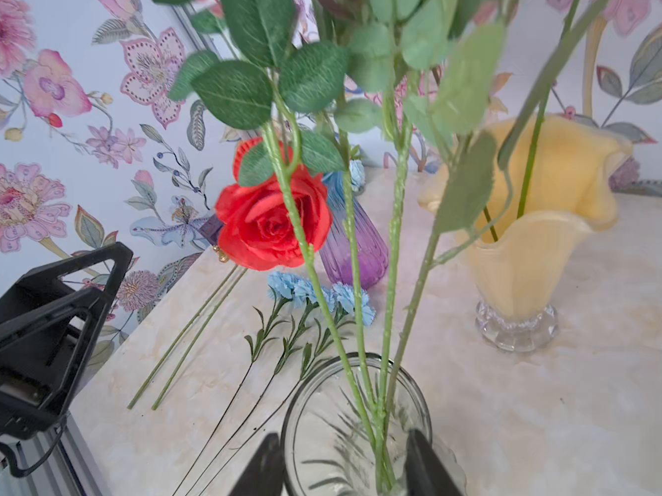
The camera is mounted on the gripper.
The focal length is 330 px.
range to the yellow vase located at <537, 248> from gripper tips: 8.8 in
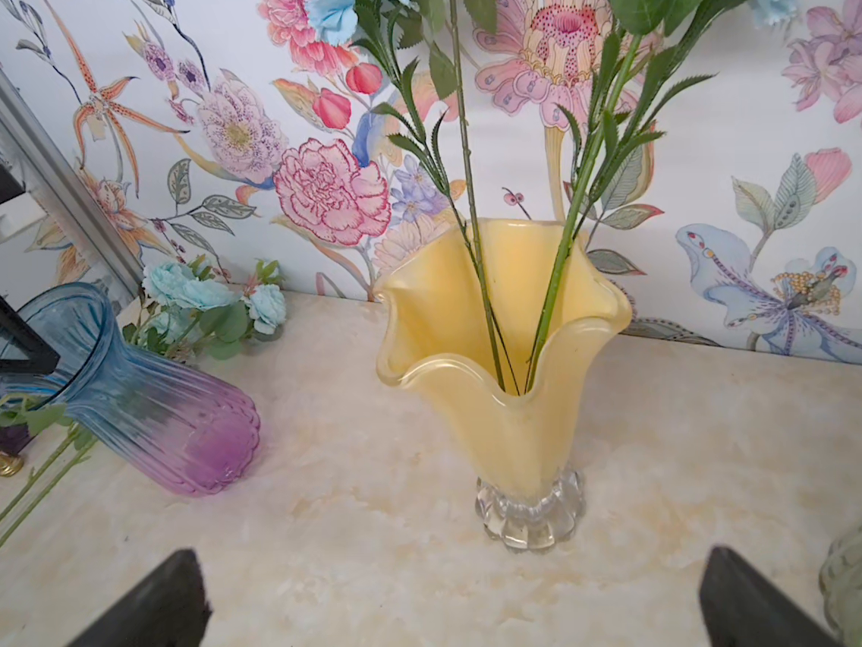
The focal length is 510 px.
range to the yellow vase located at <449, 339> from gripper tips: 10.0 in
